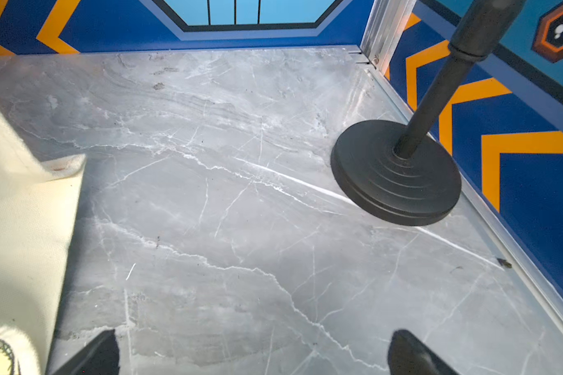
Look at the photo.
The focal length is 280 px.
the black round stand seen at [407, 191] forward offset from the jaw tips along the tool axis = 144 mm.
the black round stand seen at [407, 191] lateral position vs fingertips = 125 mm right.
